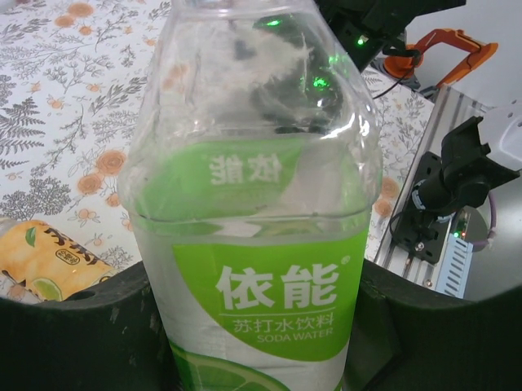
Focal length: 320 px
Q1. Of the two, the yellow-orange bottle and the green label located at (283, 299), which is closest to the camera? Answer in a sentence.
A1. The nearer to the camera, of the yellow-orange bottle and the green label located at (283, 299), is the green label.

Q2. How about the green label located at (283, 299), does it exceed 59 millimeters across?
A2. Nope

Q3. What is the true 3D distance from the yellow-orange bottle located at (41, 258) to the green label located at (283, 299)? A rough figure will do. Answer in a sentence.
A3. Between the yellow-orange bottle located at (41, 258) and the green label located at (283, 299), the distance is 315 millimeters.

